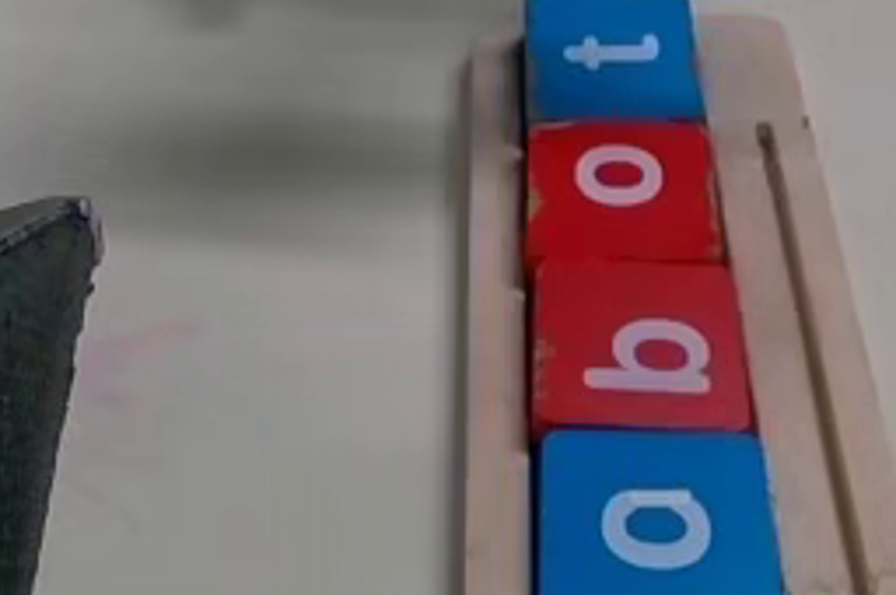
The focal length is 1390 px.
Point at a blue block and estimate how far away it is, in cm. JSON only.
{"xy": [659, 544], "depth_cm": 18.0}
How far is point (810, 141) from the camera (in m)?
0.247
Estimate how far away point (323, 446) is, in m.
0.205
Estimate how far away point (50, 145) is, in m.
0.254
